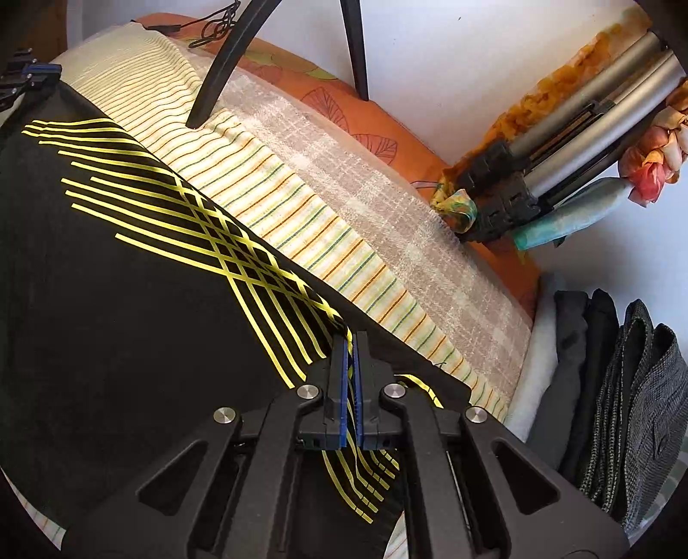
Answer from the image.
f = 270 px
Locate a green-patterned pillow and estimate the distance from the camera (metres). not found
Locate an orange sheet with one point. [344, 103]
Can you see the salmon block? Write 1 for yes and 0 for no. 0
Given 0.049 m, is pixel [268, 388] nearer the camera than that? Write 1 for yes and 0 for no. 0
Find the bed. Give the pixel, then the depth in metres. [301, 202], 0.143 m
